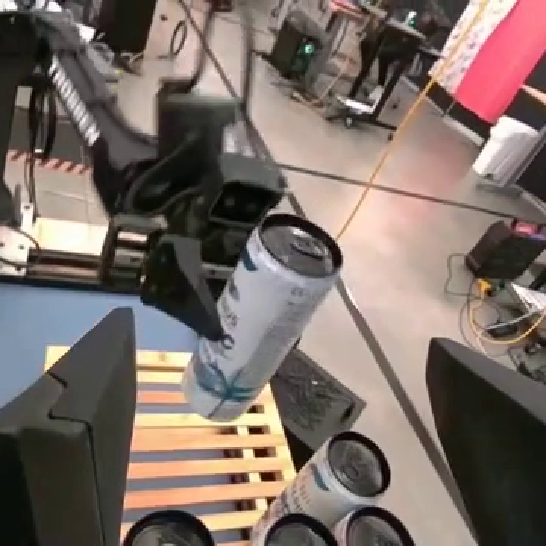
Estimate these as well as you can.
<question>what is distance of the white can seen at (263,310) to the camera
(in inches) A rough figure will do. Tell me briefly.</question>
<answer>The estimated depth of the white can seen at (263,310) from the camera is 12 inches.</answer>
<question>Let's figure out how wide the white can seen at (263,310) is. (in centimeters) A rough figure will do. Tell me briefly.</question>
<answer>For the white can seen at (263,310), the width is 6 centimeters.</answer>
